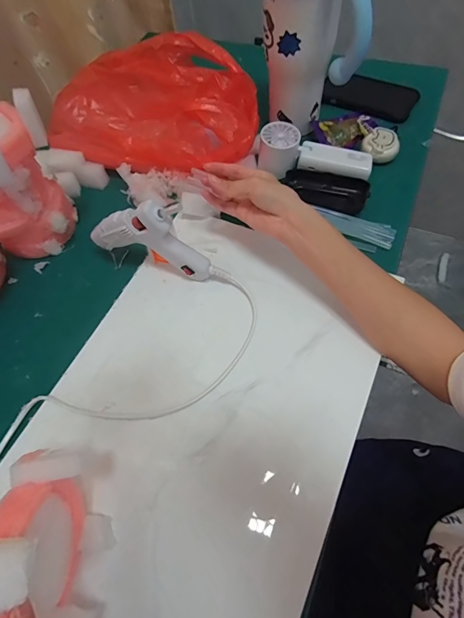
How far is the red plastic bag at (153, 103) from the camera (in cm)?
47.6
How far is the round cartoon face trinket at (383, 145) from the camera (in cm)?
49.2
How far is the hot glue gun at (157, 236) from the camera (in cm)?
39.6
